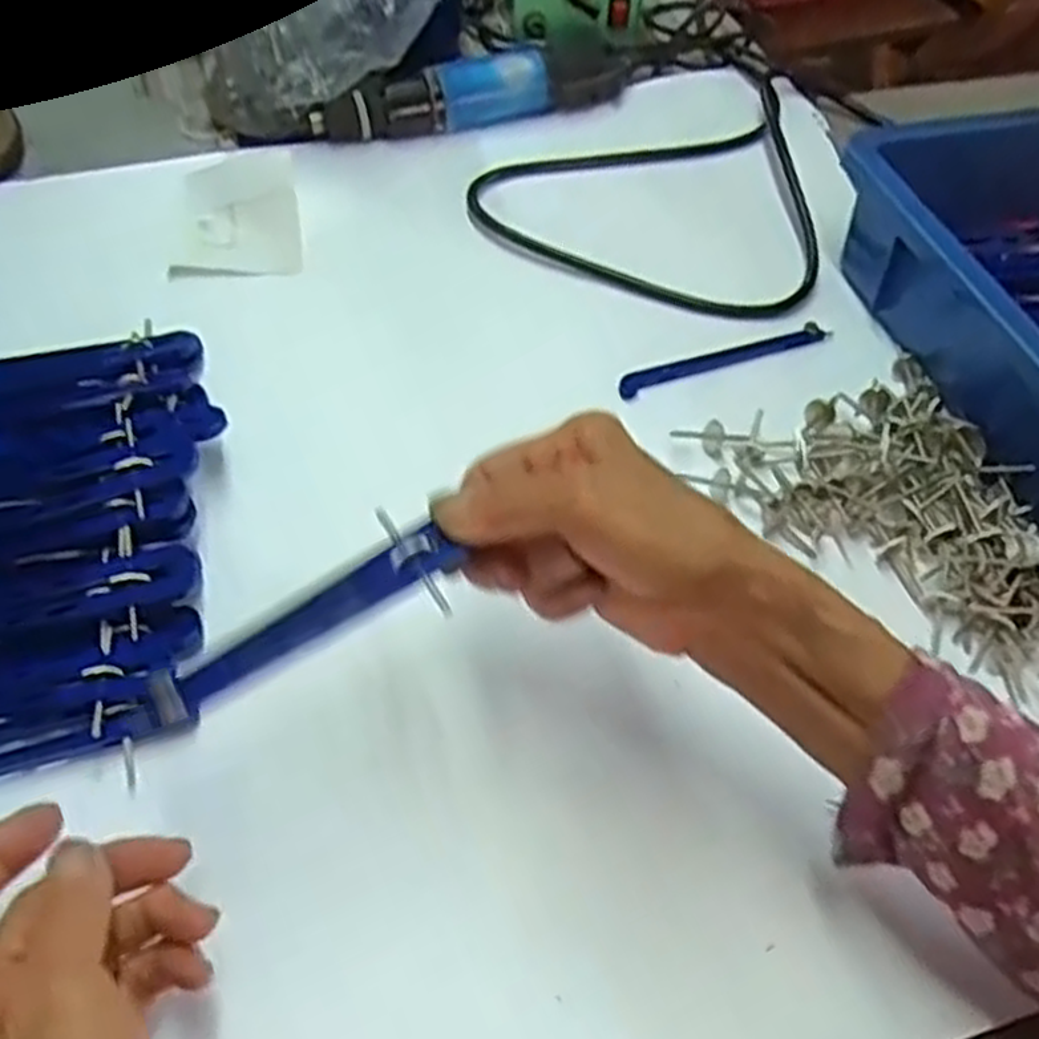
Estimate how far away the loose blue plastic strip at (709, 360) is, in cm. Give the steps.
Opposite edges: (618, 390), (821, 328)
Physical size across the line of sight ≈ 11.2 cm
Size in the image = √((821 - 618)² + (390 - 328)²) = 212 px
Focal length ≈ 970 px
Depth = focal length · physical size / size in the image = 970 · 11.2 / 212 = 51.2 cm
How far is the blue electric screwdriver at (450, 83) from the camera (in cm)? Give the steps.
Opposite edges: (308, 127), (624, 63)
Physical size across the line of sight ≈ 20.6 cm
Size in the image = √((624 - 308)² + (127 - 63)²) = 322 px
Depth = focal length · physical size / size in the image = 970 · 20.6 / 322 = 62.1 cm
